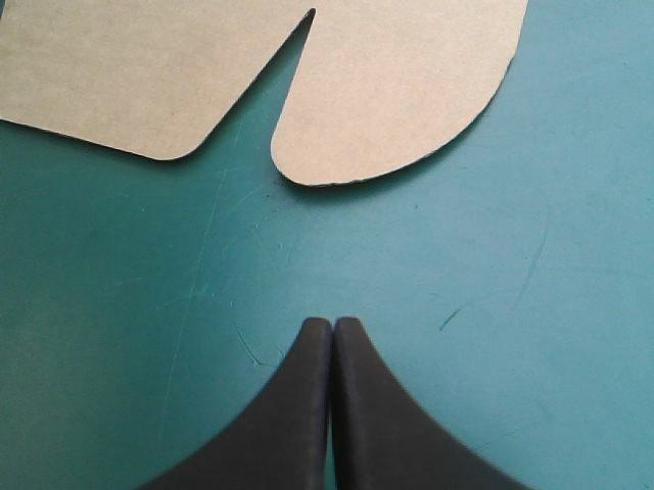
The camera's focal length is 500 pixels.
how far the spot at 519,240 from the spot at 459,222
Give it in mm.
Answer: 25 millimeters
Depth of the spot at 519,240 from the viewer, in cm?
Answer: 21.0 centimeters
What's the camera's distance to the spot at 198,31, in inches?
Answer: 10.1 inches
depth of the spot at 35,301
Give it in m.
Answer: 0.219 meters
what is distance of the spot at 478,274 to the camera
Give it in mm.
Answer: 207 millimeters
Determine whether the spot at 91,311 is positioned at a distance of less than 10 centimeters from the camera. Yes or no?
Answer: no
